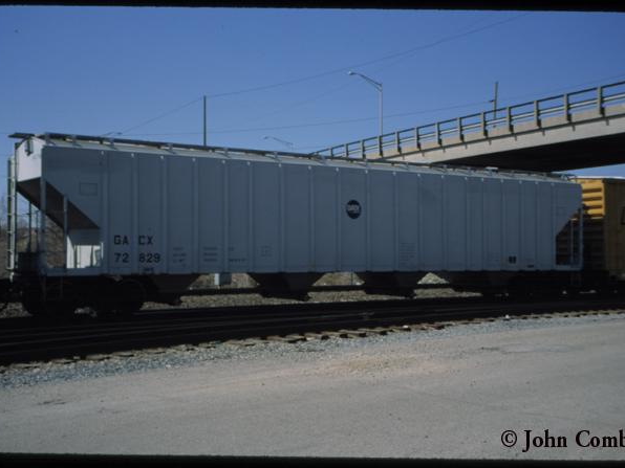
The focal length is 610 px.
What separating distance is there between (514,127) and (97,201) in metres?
27.8

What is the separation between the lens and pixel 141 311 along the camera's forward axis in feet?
55.0

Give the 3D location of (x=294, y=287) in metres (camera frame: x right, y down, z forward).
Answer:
(-0.51, 1.49, 16.89)

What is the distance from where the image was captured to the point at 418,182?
19.1 metres

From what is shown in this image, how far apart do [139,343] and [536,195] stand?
51.5 feet

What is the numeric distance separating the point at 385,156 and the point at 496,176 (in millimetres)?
23754

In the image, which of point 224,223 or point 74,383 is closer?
point 74,383

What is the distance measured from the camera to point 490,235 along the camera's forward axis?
20438 millimetres

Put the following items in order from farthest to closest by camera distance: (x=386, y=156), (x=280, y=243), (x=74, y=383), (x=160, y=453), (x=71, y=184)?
1. (x=386, y=156)
2. (x=280, y=243)
3. (x=71, y=184)
4. (x=74, y=383)
5. (x=160, y=453)

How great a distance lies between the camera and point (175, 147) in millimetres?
15511

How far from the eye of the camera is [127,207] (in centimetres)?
1448

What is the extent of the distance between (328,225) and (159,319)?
5540 mm

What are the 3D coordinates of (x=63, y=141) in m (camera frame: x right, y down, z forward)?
(-5.79, -2.15, 14.15)

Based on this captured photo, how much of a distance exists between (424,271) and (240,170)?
270 inches

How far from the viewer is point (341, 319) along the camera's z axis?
14934 mm

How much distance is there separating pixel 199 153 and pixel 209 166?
0.55m

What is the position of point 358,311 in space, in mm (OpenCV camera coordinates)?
(1289, 2190, 17134)

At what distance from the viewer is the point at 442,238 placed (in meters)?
19.4

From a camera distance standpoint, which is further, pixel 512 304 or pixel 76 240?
pixel 512 304

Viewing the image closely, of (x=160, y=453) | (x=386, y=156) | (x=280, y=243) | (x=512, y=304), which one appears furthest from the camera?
(x=386, y=156)

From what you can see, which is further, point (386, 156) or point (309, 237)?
point (386, 156)

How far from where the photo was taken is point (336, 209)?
1745cm

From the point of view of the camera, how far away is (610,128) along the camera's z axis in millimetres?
29752
